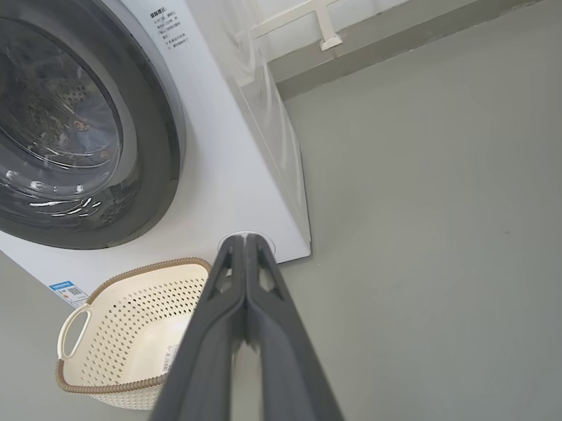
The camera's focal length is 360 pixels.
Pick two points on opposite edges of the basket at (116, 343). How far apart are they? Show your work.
Actual size ≈ 22.5 cm
Edge pixels: (94, 397), (150, 264)
Size in the image = √((150 - 94)² + (397 - 264)²) = 144 px
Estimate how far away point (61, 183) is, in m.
0.602
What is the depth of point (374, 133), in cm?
83.1
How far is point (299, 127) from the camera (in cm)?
100.6
